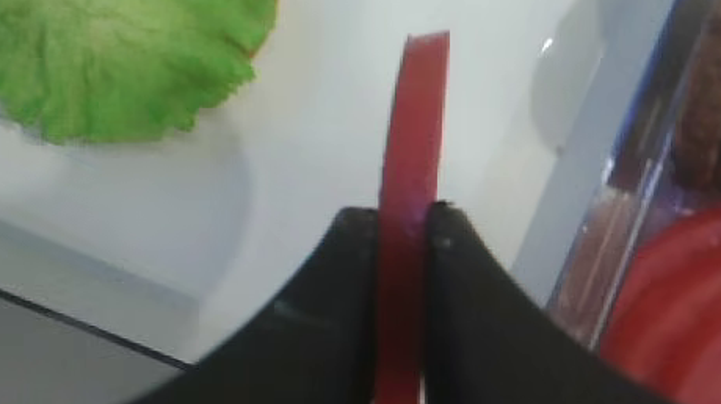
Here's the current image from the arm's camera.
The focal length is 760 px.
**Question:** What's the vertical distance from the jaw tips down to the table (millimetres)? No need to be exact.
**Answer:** 163

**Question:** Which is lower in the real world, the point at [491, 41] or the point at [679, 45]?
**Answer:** point at [491, 41]

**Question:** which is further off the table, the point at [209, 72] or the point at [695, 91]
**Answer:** point at [695, 91]

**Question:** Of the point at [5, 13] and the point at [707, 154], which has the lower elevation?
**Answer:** point at [5, 13]

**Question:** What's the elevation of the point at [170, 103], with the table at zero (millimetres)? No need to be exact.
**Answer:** 18

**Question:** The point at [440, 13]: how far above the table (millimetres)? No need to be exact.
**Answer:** 0

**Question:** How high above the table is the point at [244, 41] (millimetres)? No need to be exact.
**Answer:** 19

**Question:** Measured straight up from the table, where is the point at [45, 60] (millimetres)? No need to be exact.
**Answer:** 16

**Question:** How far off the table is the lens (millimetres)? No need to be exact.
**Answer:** 283

